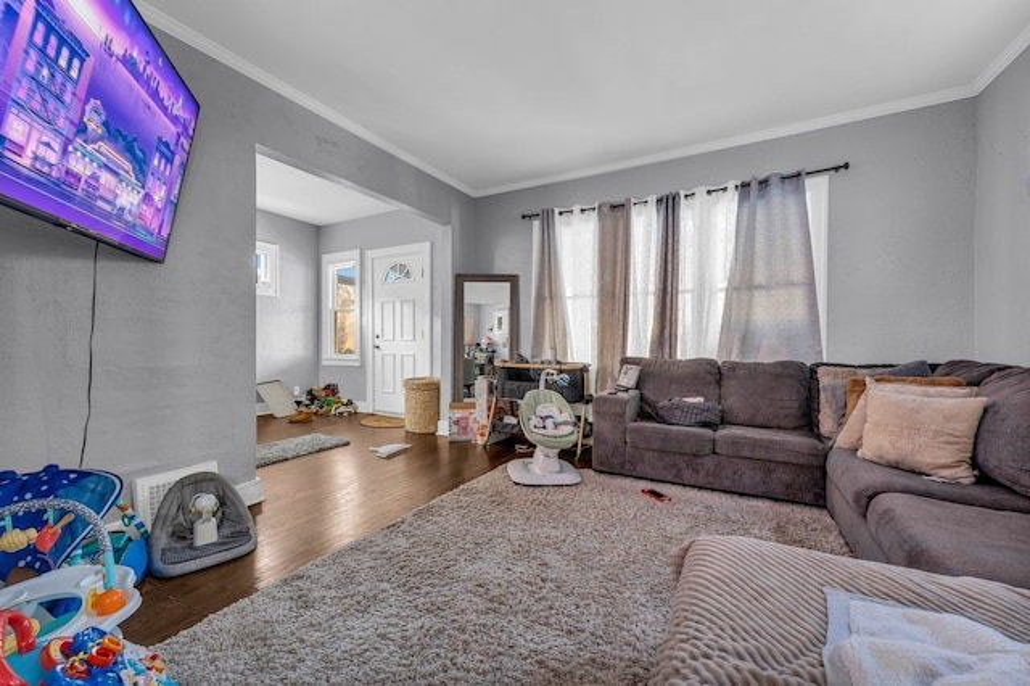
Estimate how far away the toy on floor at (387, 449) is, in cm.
363.9
